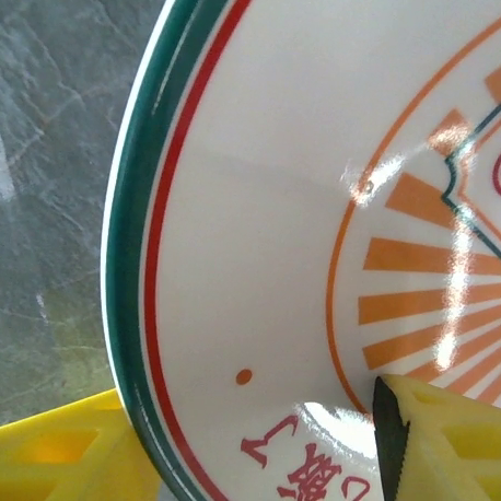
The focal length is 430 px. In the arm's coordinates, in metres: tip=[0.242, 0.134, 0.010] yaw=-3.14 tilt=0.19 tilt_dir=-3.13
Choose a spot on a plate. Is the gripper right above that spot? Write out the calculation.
Plate: pixel (369, 173)
Spot straight below the gripper: (275, 398)
Error right in the picture ~ 0.014 m
Error up in the picture ~ 0.051 m
Picture right, in the arm's axes = (cos(yaw), sin(yaw)) = (cos(-3.14), sin(-3.14)) = (-1.000, -0.002)
Picture up, in the arm's axes = (-sin(yaw), cos(yaw)) = (0.002, -1.000)
Move = error right * picture right + error up * picture up = 0.014 * (-1.000, -0.002) + 0.051 * (0.002, -1.000) = (-0.014, -0.051) m
Target = tip + move = (0.242, 0.134) + (-0.014, -0.051) = (0.228, 0.083) m
Length of the move = sqrt((-0.014)**2 + (-0.051)**2) = 0.053 m
Lined up (within 0.02 m)? 0.053 >= 0.02, so no
